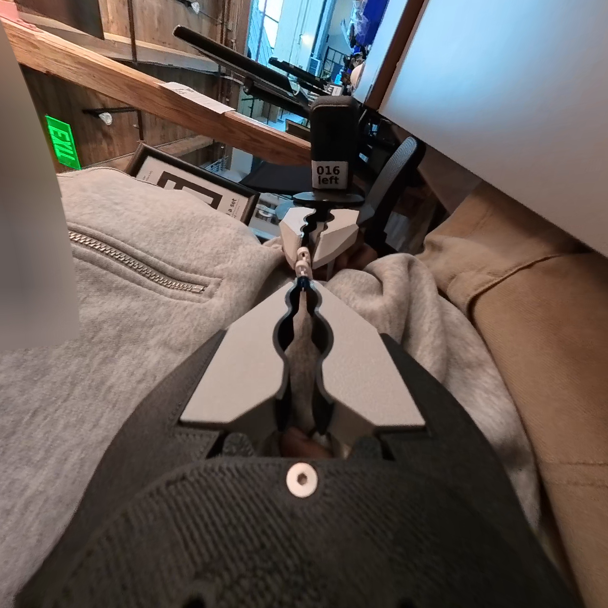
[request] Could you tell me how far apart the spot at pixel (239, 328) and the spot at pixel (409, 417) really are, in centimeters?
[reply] 6.3 cm.
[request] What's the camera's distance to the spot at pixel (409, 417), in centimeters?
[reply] 6.6 cm.
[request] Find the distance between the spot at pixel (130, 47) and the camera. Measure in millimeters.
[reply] 2760 mm.
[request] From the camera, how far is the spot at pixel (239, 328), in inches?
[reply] 3.8 in.
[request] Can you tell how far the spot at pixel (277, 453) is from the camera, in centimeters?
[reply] 11.6 cm.
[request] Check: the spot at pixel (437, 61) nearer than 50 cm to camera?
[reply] Yep.
